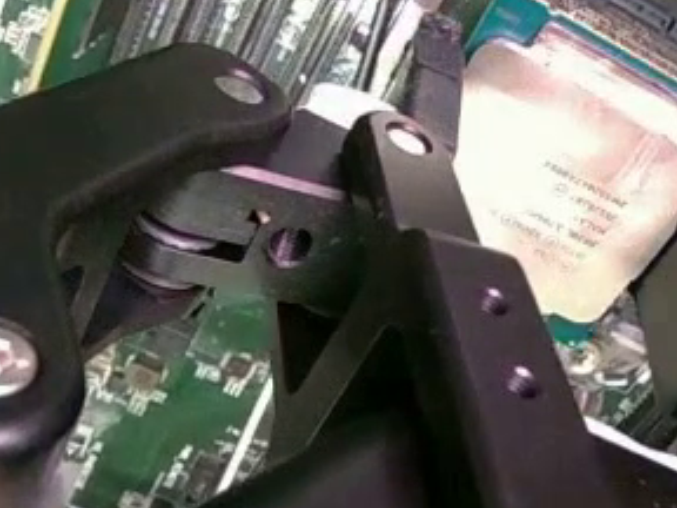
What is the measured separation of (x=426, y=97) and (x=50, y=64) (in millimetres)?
51

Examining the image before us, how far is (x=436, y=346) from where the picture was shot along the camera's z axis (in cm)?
7.8

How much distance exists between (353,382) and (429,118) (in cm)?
4.2

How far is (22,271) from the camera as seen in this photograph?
0.073m

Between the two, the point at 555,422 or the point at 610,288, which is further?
the point at 610,288

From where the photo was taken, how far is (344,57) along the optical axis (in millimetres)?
156

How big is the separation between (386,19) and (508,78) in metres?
0.026

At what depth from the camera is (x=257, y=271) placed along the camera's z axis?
0.355ft

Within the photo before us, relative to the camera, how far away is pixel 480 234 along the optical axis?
0.149 m

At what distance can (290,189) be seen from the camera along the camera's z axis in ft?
0.340

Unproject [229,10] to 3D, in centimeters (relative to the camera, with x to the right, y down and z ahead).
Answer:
(-1.7, -3.9, 15.4)

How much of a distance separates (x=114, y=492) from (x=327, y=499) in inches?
6.97

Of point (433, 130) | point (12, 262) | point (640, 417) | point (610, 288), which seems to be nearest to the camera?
point (12, 262)

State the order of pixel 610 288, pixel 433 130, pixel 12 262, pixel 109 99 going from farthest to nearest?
pixel 610 288 → pixel 433 130 → pixel 109 99 → pixel 12 262

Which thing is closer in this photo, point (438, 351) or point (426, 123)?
point (438, 351)

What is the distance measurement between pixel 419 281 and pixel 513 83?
6.2cm

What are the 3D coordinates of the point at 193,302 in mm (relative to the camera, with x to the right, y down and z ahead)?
(-16, 5, 109)

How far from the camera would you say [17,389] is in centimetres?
6.5

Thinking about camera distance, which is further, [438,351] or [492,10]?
[492,10]

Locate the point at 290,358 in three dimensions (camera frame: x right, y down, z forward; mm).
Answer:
(-5, 12, 110)

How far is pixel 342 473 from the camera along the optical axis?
0.070 meters

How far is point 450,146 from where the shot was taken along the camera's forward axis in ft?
0.383
